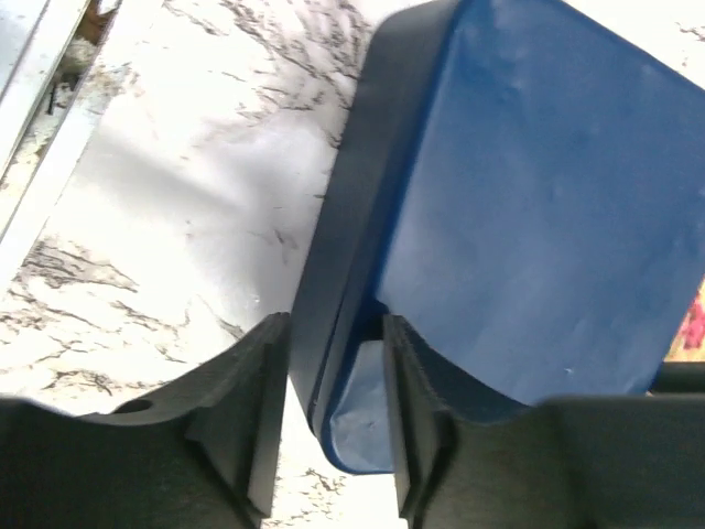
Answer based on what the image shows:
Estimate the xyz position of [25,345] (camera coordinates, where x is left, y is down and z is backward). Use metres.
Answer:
(0.137, 0.031, -0.177)

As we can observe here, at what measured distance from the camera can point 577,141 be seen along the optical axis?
0.535ft

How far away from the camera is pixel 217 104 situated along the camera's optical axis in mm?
169

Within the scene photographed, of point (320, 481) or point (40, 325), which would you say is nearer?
point (40, 325)

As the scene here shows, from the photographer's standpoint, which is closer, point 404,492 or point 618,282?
point 404,492

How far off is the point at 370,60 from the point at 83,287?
0.151m

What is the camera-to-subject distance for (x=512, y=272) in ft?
0.551

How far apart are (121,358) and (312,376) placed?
91 mm

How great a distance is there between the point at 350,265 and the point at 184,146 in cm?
8.2

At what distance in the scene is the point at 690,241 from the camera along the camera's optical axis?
0.662 ft

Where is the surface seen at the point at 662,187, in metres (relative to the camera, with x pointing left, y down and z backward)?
(-0.133, -0.035, -0.185)

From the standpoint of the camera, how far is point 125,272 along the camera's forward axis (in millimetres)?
180

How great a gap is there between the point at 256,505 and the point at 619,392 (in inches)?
7.93

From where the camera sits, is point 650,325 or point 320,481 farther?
point 320,481

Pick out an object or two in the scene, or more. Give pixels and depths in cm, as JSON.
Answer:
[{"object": "box", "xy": [529, 198], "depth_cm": 16.1}]

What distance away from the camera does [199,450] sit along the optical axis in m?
0.060

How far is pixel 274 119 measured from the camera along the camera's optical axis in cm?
17.9

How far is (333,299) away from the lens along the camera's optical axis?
0.549 ft
